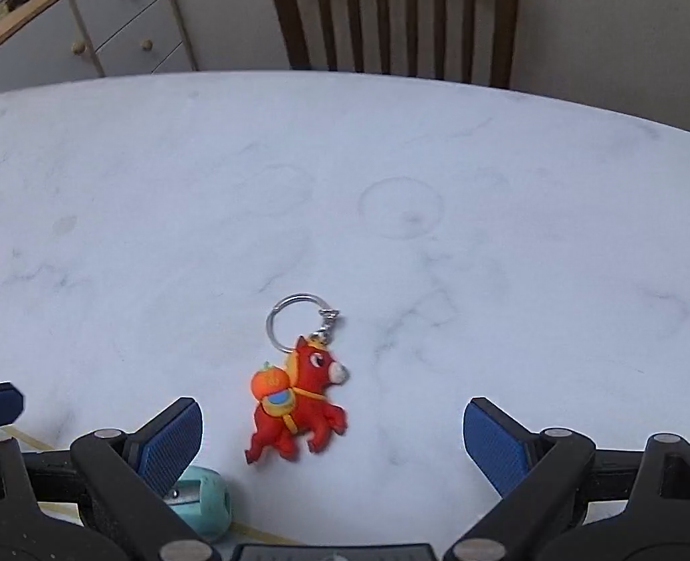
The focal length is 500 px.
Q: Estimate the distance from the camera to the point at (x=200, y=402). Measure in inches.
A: 8.1 inches
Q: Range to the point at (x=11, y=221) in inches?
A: 12.0 inches
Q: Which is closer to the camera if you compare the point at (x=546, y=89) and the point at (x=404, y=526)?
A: the point at (x=404, y=526)
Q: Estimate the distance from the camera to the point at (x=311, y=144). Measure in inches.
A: 12.0 inches
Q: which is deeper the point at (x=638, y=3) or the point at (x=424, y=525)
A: the point at (x=638, y=3)
